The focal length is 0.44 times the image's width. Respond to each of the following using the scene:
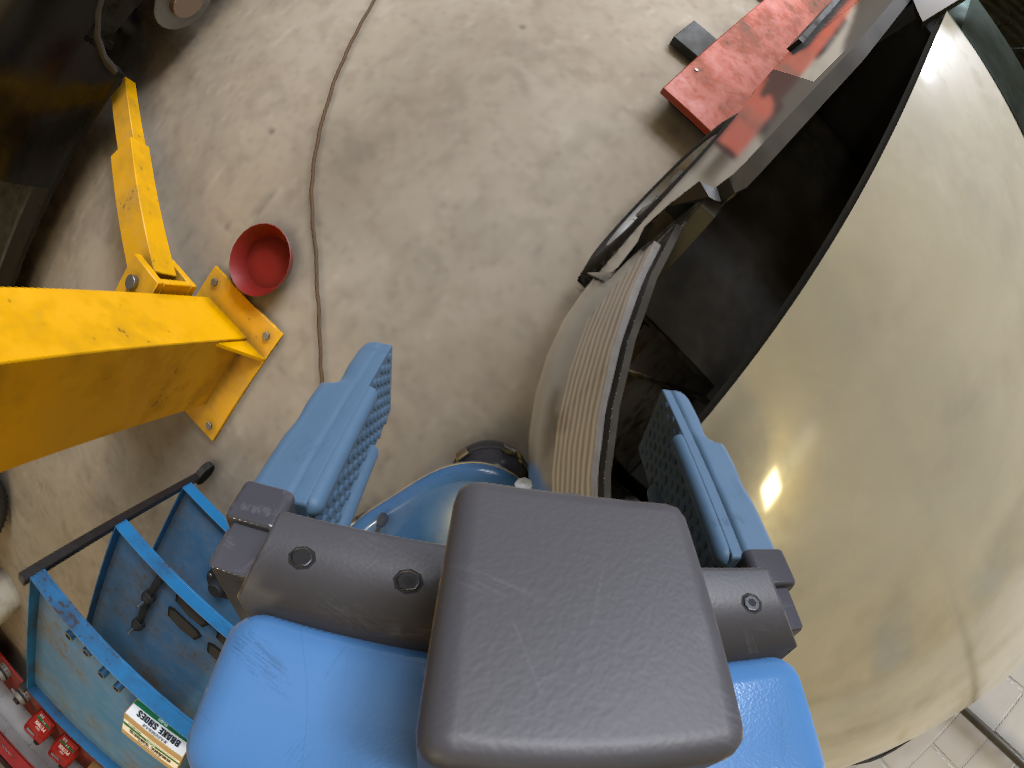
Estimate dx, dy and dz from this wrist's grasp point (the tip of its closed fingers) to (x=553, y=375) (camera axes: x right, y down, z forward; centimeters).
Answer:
(5.3, -1.7, 45.7)

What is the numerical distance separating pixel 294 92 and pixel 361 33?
0.299 meters

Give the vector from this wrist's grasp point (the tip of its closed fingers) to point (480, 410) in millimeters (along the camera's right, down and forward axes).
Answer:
(-94, 70, 1120)

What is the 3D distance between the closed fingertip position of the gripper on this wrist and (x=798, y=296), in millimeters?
305

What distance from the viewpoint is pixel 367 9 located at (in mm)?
1080

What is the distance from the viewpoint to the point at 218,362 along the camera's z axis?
1.126 m

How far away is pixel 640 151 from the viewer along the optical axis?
119.5 centimetres

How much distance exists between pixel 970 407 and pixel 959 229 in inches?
7.23

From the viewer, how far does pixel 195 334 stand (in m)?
0.960

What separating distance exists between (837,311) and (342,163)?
1.311 metres

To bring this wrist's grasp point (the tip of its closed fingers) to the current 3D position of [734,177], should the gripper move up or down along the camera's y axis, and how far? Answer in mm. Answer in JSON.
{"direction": "up", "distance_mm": 201}

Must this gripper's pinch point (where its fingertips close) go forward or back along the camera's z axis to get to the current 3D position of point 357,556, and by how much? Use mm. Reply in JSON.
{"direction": "back", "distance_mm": 93}

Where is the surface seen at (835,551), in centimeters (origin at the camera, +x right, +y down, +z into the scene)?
(33.8, 17.5, 35.9)

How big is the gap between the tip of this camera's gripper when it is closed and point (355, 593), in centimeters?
10.6

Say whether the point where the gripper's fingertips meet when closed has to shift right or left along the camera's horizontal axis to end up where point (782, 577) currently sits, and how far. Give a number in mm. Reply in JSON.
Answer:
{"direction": "right", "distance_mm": 58}

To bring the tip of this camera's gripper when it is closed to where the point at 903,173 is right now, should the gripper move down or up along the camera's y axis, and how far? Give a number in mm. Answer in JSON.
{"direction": "up", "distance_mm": 200}

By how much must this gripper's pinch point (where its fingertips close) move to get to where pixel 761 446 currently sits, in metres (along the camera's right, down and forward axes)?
(0.226, 0.052, 0.209)

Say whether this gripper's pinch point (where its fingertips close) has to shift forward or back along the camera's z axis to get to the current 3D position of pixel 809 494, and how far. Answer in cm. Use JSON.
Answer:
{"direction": "forward", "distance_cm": 19.9}

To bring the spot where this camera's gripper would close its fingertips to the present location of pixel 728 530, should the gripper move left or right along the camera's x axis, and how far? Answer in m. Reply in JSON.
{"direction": "right", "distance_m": 0.049}

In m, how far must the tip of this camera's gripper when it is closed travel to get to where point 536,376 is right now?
1.115
